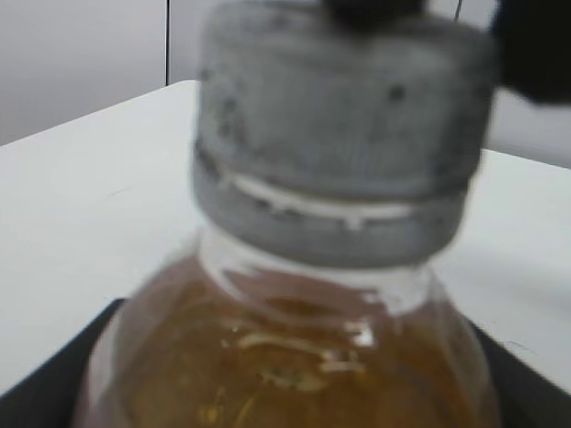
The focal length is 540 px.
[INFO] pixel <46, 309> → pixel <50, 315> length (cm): 0.5
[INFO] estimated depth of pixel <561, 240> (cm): 47.0
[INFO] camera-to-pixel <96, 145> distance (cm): 52.8
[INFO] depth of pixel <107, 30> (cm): 69.6
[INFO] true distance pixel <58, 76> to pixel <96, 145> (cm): 19.5
